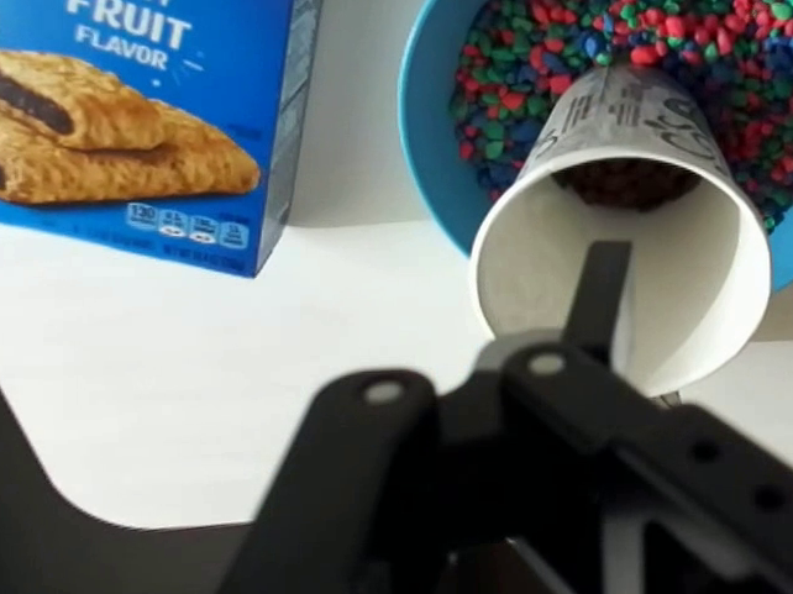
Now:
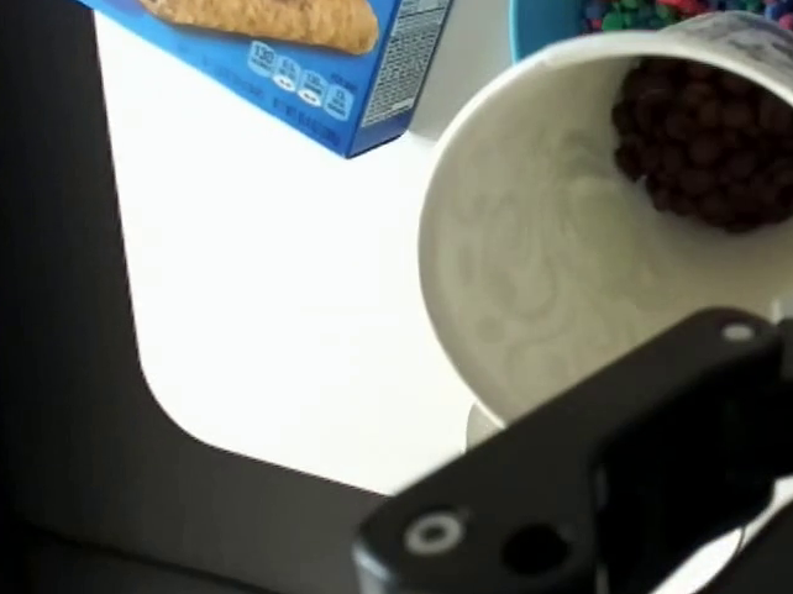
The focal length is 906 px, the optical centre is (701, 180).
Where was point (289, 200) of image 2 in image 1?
[178, 310]
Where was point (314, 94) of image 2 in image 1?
[206, 234]
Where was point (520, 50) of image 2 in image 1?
[420, 176]
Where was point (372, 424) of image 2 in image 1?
hidden
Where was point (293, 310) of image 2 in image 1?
[209, 399]
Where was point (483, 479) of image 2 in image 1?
on the gripper
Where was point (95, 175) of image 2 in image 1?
out of view
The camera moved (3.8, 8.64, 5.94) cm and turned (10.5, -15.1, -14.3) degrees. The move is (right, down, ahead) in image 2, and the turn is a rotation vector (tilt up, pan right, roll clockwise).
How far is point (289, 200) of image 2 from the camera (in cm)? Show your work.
Match in image 1: (178, 310)
Lens distortion: small
Corrected for the turn = (178, 310) rotated by (-10.5, 15.1, 14.3) degrees = (415, 364)
Disparity in y = 364 - 200 = 164 px
Pixels from centre = 364 - 180 = 184 px
Depth = (focal length * move down - pixels from centre * move ahead) / disparity = (906 * 8.64 - 184 * 5.94) / 164 = (7827.84 - 1092.96) / 164 = 6734.88 / 164 = 41.1 cm
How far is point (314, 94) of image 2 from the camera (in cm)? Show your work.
Match in image 1: (206, 234)
Lens distortion: small
Corrected for the turn = (206, 234) rotated by (-10.5, 15.1, 14.3) degrees = (458, 303)
Disparity in y = 303 - 94 = 209 px
Pixels from centre = 303 - 180 = 123 px
Depth = (focal length * move down - pixels from centre * move ahead) / disparity = (906 * 8.64 - 123 * 5.94) / 209 = (7827.84 - 730.62) / 209 = 7097.22 / 209 = 34.0 cm
